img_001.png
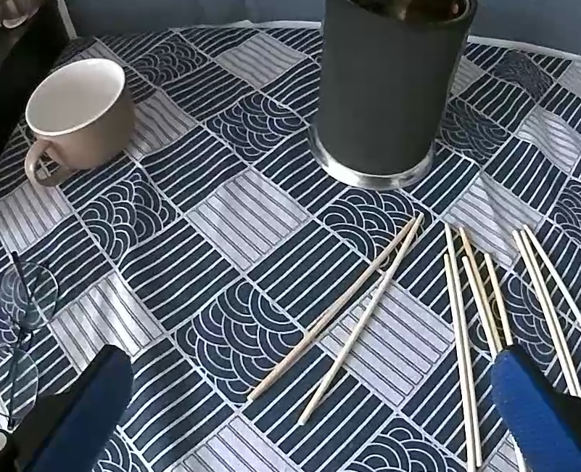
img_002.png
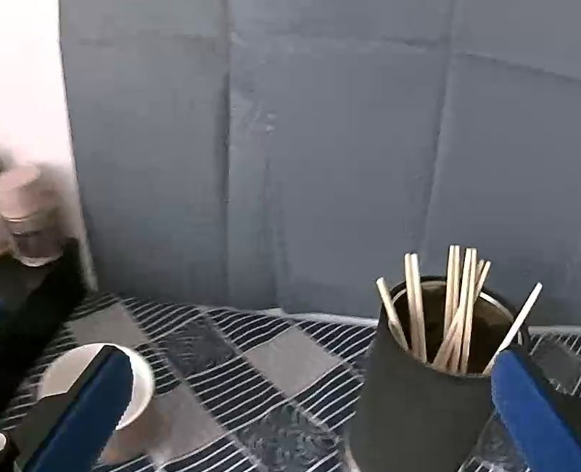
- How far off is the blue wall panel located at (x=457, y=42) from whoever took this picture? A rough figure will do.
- 14 inches, roughly.
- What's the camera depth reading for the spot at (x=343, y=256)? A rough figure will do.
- It's roughly 19 inches from the lens.
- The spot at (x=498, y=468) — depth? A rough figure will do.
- Approximately 14 inches.
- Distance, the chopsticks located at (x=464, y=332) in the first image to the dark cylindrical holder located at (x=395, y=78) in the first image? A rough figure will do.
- The distance is about 8 inches.
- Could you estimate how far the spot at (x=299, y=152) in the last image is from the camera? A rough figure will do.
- Around 17 inches.
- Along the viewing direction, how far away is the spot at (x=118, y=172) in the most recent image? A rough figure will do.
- 18 inches.
